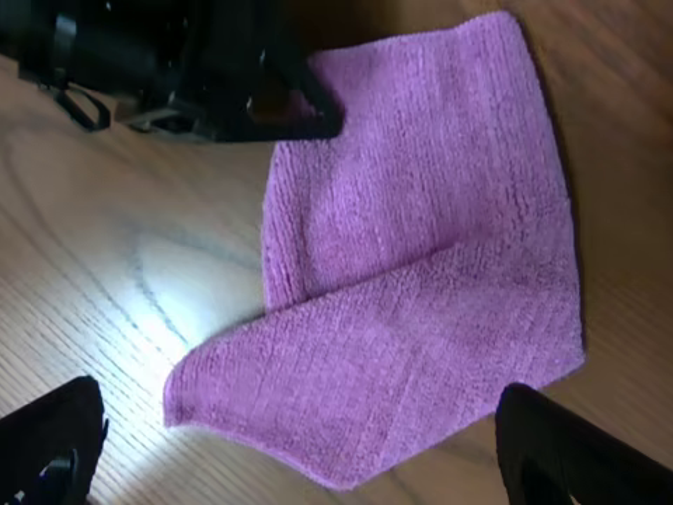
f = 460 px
the cloth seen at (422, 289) depth along approach from the gripper tips (centimeters) = 15.1
the cloth left/right of gripper = right
